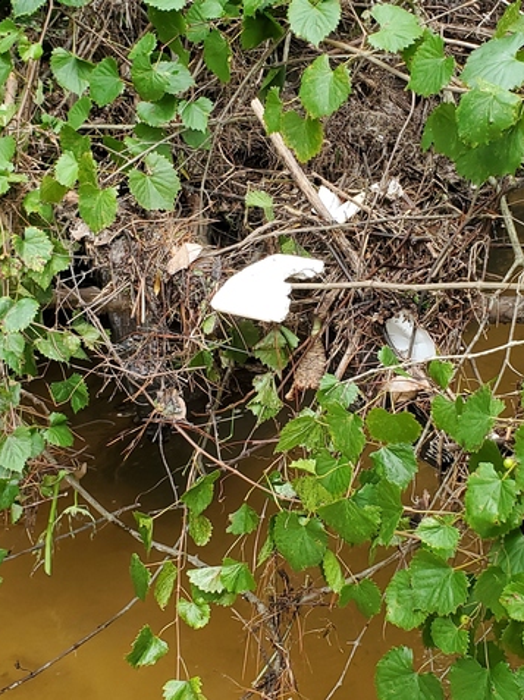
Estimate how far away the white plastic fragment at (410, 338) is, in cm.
218.6
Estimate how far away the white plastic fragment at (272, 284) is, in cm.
200.8
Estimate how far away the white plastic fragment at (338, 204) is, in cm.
232.6
